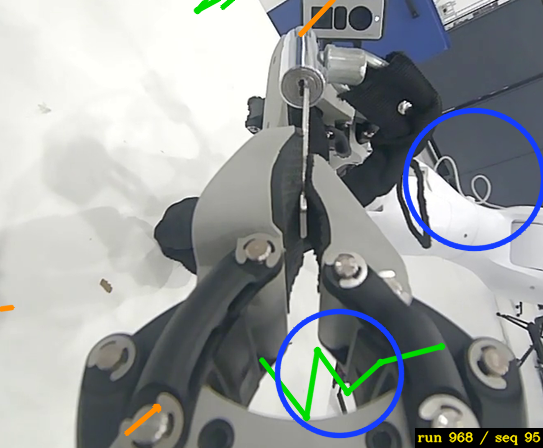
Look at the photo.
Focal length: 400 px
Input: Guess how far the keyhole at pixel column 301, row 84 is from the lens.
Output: 0.15 m
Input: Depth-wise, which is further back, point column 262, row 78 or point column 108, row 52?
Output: Point column 262, row 78
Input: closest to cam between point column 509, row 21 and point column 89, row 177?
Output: Point column 89, row 177
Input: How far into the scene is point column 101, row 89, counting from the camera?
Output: 0.33 m
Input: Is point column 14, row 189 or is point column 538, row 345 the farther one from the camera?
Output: Point column 538, row 345
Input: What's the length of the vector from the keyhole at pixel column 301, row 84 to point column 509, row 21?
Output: 4.18 m
